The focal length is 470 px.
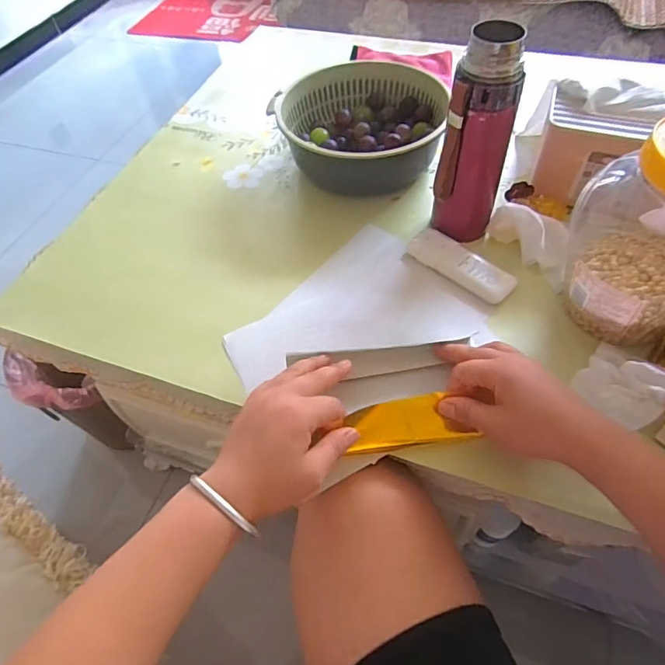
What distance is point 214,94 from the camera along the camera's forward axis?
80.8 cm

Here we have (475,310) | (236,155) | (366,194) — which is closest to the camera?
(475,310)

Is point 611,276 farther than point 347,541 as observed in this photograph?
Yes

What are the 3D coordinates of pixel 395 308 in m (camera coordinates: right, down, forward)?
(0.068, -0.027, 0.515)

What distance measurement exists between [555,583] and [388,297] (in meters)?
0.528

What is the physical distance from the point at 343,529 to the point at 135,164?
0.595 metres

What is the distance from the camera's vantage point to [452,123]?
17.85 inches

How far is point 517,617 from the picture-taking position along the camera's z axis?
0.903m

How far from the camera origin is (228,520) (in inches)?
12.56

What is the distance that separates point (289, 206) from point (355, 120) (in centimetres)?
16.4

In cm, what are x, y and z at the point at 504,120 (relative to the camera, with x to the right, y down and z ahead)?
(16.4, -20.2, 45.2)

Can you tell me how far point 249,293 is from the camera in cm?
55.1

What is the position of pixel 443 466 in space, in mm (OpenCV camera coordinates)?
(97, 117, 413)

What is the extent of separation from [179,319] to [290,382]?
20.9cm

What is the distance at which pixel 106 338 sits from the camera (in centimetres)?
51.8

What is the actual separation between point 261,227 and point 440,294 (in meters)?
0.245

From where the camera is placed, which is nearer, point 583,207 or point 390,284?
point 583,207

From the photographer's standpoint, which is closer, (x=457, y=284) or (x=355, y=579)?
(x=355, y=579)

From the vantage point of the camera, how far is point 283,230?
0.604 m

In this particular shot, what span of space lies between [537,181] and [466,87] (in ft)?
0.642

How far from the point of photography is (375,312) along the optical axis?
51.2 centimetres

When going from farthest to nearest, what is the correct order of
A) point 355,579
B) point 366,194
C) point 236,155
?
1. point 236,155
2. point 366,194
3. point 355,579

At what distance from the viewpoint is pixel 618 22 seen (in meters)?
1.078
